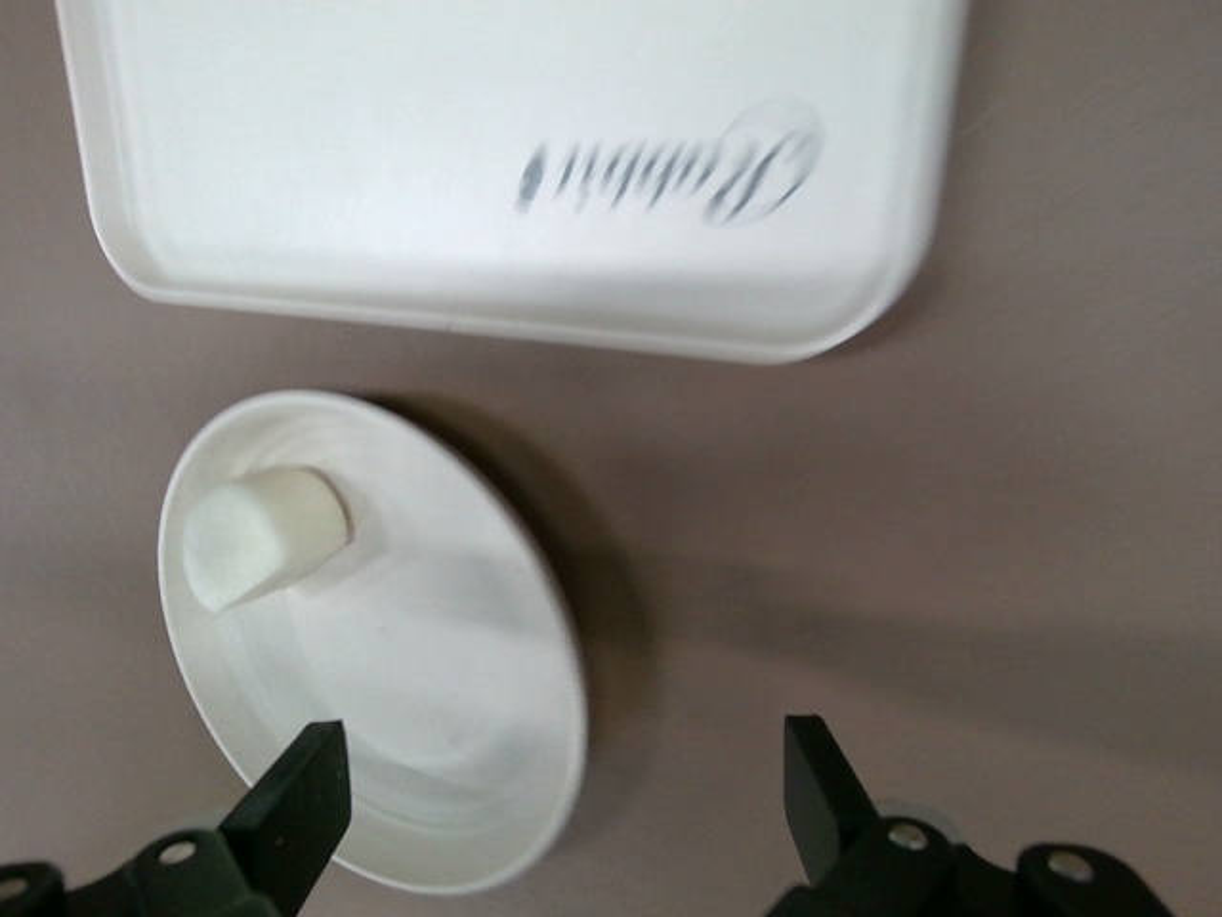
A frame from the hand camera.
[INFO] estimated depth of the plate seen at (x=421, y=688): 0.282 metres.
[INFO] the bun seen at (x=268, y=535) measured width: 0.041 metres.
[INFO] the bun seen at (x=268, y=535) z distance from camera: 0.251 metres.
